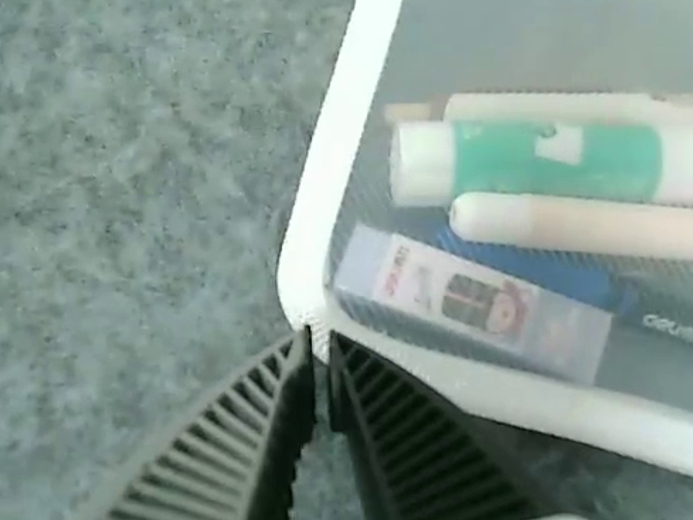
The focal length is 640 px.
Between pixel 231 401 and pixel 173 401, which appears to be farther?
pixel 173 401

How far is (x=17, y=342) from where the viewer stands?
0.144 meters

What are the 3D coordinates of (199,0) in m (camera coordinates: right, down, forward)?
(-0.036, -0.063, 0.161)

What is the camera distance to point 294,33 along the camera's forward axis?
15.8 centimetres

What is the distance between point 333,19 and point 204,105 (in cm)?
3.8

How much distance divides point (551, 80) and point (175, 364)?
0.111 m

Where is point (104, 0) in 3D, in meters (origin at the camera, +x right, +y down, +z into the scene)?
(-0.058, -0.063, 0.161)

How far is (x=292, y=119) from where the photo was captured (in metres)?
0.154

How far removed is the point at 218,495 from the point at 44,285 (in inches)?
3.25

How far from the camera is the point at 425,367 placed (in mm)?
131

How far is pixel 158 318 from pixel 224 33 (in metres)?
0.070

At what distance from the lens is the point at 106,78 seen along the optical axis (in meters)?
0.157

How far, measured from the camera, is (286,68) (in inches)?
6.16

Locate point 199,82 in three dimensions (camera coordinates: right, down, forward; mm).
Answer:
(-35, -42, 156)

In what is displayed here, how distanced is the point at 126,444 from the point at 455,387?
71mm

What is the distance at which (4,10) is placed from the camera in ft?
0.528

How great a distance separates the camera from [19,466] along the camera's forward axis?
139 mm

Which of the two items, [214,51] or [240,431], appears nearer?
[240,431]

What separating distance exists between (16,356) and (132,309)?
26 mm

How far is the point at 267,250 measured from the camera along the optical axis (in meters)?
0.147

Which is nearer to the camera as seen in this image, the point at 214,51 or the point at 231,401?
the point at 231,401
